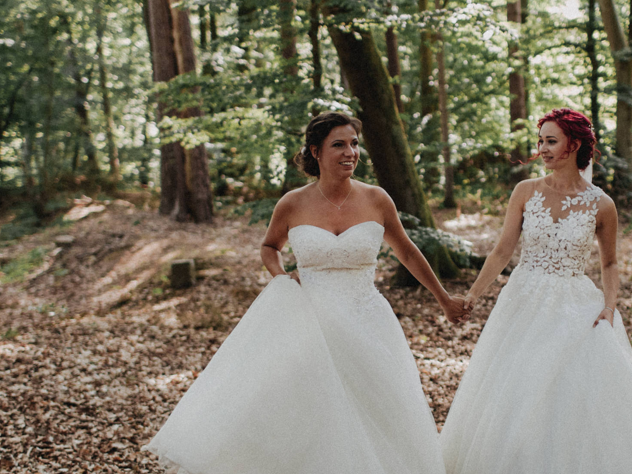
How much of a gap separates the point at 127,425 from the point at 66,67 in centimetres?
1937

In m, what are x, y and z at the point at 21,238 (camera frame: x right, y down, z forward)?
(-7.74, 0.08, 21.02)

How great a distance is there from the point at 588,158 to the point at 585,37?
13.1 metres

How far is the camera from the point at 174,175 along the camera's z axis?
1763cm

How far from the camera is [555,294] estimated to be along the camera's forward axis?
4266 millimetres

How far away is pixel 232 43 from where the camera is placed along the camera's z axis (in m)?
10.1

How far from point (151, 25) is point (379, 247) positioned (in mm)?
12616

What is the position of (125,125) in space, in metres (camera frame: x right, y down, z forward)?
(-6.80, -4.01, 28.39)

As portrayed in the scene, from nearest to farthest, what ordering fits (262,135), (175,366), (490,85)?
1. (175,366)
2. (262,135)
3. (490,85)

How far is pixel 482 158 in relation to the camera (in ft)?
73.1

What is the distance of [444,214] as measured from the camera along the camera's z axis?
1718 centimetres

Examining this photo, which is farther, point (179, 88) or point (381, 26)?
point (179, 88)

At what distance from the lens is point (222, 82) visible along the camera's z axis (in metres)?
9.73

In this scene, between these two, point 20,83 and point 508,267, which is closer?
point 508,267

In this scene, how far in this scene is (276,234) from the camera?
460 cm

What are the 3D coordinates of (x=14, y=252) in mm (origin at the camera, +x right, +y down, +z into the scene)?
(-7242, 406, 19219)

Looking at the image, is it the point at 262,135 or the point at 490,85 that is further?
the point at 490,85

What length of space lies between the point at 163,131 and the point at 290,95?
415cm

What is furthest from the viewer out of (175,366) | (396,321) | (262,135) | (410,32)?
(410,32)

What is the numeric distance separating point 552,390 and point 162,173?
14.9 m

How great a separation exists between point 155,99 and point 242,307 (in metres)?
5.87

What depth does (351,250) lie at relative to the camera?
4228mm

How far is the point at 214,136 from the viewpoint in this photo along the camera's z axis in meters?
11.0
